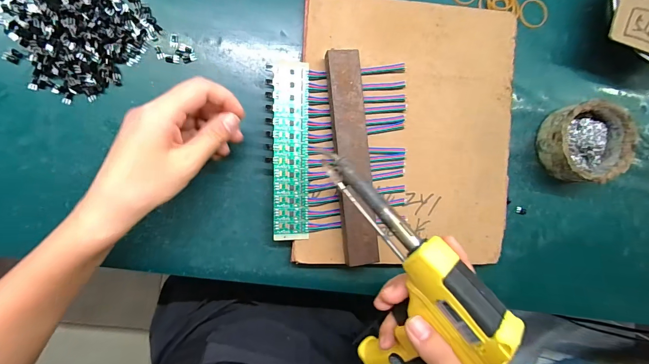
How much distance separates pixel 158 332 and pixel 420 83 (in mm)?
451

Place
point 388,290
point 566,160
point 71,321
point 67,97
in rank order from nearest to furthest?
point 388,290 → point 67,97 → point 566,160 → point 71,321

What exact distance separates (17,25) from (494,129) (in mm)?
457

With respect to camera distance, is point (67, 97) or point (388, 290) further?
point (67, 97)

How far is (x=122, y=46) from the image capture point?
300mm

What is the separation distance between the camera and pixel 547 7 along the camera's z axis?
15.05 inches

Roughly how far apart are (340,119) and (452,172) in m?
0.129

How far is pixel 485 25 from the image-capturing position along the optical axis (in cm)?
33.7

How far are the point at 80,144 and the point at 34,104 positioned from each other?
0.050 metres

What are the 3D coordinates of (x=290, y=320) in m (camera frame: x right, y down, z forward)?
(-0.041, 0.167, 0.398)

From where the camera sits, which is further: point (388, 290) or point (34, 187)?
point (34, 187)

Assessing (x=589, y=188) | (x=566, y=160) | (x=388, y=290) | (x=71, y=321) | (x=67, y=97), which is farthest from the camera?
(x=71, y=321)

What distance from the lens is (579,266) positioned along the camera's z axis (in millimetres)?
389

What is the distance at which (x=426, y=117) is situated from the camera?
327 mm

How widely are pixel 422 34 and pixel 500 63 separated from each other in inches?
3.50

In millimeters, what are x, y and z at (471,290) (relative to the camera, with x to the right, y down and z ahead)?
(94, 69, 211)

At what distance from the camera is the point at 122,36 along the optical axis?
0.984 feet

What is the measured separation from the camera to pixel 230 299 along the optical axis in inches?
16.02

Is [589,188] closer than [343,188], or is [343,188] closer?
[343,188]

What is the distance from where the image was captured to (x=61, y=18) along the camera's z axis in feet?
0.929

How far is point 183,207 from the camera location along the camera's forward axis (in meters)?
0.311

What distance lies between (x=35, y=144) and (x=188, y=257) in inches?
6.57

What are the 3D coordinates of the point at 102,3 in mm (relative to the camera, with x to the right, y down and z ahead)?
(-198, -160, 294)
